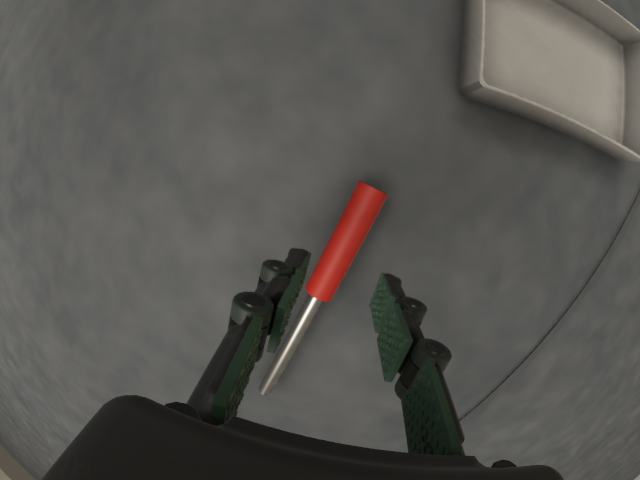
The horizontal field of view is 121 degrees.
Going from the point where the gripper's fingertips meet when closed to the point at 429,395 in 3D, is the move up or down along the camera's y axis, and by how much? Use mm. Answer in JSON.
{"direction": "down", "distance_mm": 22}

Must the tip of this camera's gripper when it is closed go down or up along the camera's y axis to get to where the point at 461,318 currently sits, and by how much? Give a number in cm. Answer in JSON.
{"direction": "down", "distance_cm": 5.5}

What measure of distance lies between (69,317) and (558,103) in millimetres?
702

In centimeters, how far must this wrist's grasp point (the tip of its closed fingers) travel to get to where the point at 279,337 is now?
5.6

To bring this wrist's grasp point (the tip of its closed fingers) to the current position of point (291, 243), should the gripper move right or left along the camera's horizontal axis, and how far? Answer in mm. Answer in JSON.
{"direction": "left", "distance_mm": 39}

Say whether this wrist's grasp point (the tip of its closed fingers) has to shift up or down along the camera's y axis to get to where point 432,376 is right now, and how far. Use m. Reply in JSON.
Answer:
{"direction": "down", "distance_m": 0.017}

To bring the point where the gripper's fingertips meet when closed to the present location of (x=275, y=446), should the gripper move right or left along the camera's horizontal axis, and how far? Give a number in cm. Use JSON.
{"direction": "left", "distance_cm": 1.9}

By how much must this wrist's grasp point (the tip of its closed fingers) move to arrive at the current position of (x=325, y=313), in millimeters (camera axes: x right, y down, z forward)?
(-6, 45, 137)

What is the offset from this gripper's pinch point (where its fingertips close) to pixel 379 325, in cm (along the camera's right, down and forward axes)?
(2.1, 1.6, -1.0)

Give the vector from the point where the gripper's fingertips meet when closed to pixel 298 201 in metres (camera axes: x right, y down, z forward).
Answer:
(-0.031, -0.066, 0.108)

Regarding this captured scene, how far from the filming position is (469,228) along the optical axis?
0.884 feet

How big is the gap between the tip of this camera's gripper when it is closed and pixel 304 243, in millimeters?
125

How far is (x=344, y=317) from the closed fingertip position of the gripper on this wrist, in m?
0.146

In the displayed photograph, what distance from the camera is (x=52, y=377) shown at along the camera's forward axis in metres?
0.408

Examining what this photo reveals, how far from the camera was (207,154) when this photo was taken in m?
0.269

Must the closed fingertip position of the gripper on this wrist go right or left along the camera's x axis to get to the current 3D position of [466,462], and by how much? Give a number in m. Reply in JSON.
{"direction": "right", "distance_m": 0.018}

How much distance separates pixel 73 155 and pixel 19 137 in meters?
0.156

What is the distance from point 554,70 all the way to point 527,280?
23.1 centimetres

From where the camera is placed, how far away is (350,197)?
25.6 cm

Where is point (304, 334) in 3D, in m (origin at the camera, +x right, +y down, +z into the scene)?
(-0.016, 0.096, 0.297)
